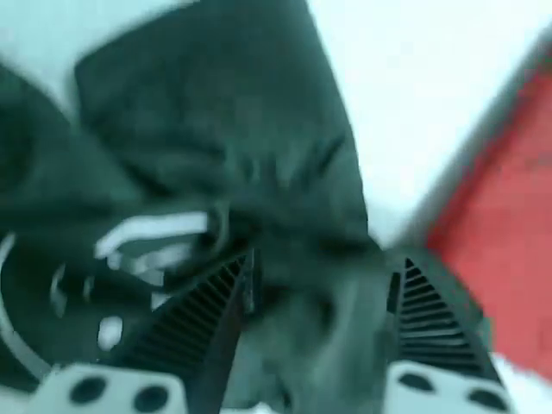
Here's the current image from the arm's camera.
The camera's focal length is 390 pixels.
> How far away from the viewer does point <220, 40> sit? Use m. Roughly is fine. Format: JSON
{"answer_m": 0.17}
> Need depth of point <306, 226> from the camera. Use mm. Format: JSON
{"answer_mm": 181}
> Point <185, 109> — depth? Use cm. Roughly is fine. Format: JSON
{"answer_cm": 17}
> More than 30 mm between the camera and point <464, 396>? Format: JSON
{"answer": true}
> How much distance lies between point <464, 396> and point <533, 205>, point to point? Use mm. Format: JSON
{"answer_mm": 134}
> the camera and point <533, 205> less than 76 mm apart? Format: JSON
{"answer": false}
